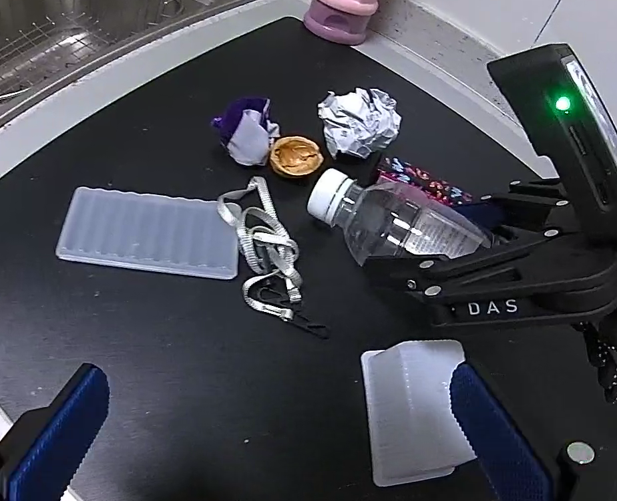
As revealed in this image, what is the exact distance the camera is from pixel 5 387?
16.6 centimetres

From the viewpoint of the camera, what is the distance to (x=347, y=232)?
23.6cm

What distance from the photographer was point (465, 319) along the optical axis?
0.17 m

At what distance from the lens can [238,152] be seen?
271 millimetres

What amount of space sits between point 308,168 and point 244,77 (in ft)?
0.41

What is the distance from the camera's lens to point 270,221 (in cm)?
25.4

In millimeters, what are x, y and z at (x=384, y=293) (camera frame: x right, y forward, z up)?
(49, 260, -27)

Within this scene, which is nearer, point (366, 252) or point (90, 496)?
point (90, 496)

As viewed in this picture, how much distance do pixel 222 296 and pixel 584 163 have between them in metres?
0.19

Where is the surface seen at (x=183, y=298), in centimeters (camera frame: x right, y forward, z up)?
(-7.0, 22.3, -2.7)

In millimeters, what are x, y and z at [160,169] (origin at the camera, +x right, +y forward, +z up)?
(-101, 266, 56)

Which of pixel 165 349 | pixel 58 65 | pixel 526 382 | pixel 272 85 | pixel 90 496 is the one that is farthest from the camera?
pixel 58 65

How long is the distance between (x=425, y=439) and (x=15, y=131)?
347 millimetres

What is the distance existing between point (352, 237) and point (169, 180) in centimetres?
12.8

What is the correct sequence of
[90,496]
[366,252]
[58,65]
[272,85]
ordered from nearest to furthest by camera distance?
1. [90,496]
2. [366,252]
3. [272,85]
4. [58,65]

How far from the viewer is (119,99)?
0.959 feet

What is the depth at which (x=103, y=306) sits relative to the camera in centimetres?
20.7

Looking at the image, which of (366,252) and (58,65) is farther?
(58,65)

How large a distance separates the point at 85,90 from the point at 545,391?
43.3 cm

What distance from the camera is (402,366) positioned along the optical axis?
19.7 cm

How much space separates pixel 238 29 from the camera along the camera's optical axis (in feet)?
1.27

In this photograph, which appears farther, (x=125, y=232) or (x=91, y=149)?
(x=91, y=149)

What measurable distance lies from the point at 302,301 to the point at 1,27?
61.5 centimetres
